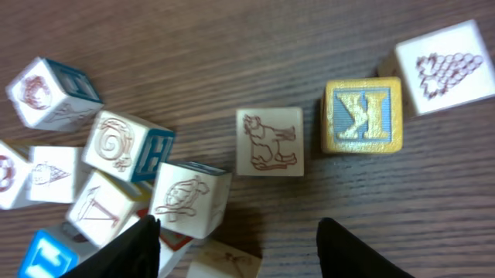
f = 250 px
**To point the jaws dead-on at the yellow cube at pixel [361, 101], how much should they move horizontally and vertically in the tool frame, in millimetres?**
Aligning the claw with the yellow cube at pixel [361, 101] in the gripper's frame takes 48 mm to the right and 42 mm up.

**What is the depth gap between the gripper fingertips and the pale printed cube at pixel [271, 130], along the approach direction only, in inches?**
1.2 in more.

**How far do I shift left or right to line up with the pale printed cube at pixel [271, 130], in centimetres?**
Around 1.1 cm to the right.

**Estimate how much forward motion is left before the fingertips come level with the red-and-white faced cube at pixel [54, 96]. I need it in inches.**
Around 2.5 in to go.

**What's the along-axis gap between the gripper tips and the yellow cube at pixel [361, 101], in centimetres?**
3.0 cm forward.

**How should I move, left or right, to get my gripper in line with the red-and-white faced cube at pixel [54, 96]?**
It's left for the red-and-white faced cube at pixel [54, 96].

